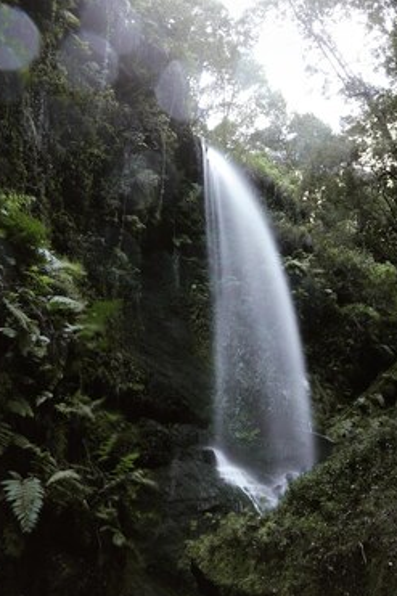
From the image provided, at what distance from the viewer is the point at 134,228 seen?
14262 mm

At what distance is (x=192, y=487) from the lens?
37.3 ft

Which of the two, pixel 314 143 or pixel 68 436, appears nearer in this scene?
pixel 68 436

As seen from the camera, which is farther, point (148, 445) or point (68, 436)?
point (148, 445)

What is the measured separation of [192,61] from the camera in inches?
706

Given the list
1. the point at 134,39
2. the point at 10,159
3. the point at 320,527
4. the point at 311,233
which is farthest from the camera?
the point at 311,233

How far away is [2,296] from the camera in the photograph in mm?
7232

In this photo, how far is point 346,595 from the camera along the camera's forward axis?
684 centimetres

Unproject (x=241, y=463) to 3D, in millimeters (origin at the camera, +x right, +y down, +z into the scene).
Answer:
(943, 3586, 13252)

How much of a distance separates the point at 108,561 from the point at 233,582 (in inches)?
65.6

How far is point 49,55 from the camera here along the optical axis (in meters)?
12.0

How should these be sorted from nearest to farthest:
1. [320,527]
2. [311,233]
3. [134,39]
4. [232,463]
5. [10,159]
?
[320,527], [10,159], [232,463], [134,39], [311,233]

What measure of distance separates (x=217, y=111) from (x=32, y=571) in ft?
65.6

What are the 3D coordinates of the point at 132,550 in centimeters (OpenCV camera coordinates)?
(-97, 371, 903)

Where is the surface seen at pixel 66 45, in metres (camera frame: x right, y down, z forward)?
(-2.82, -5.40, 13.10)

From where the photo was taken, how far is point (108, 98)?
13.8 m

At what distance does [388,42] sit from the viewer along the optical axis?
48.8ft

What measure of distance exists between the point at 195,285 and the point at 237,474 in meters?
5.58

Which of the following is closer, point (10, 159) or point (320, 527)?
point (320, 527)

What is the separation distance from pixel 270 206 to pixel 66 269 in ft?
41.3

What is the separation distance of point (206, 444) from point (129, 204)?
574cm

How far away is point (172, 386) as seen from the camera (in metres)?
13.5

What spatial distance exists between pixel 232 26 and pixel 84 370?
1435cm
